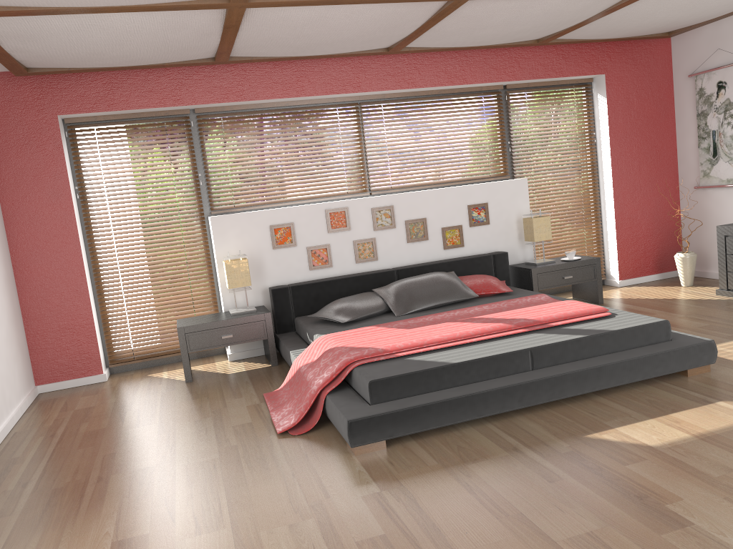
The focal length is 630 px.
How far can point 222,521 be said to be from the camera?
101 inches

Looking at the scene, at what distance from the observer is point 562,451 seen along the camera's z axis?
2838 mm

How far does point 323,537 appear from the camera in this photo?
2357mm

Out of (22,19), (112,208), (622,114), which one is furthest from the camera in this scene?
(622,114)

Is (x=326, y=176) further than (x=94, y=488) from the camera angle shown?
Yes

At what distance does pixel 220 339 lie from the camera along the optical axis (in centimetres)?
480

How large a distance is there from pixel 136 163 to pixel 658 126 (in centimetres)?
500

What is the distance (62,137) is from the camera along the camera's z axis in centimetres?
490

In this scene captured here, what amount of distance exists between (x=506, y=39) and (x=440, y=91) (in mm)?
846

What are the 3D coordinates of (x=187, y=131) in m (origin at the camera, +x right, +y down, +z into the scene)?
(-1.49, -1.19, 5.27)

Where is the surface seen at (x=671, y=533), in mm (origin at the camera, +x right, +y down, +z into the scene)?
(1019, 868, 2123)

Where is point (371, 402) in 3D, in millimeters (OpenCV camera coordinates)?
(23, 644, 3198)

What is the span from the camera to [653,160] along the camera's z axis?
21.0ft

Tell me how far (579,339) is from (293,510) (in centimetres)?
184

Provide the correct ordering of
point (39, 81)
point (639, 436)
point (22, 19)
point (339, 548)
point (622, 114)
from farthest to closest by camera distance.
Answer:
point (622, 114) → point (39, 81) → point (22, 19) → point (639, 436) → point (339, 548)

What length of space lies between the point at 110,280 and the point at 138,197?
72cm

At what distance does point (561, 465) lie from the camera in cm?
270

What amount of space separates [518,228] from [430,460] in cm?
347

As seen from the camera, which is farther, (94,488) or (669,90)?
(669,90)

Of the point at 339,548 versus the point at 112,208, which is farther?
the point at 112,208

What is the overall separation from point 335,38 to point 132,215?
7.26ft

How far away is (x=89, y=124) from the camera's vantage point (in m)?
5.07

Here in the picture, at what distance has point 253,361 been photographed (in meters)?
5.16
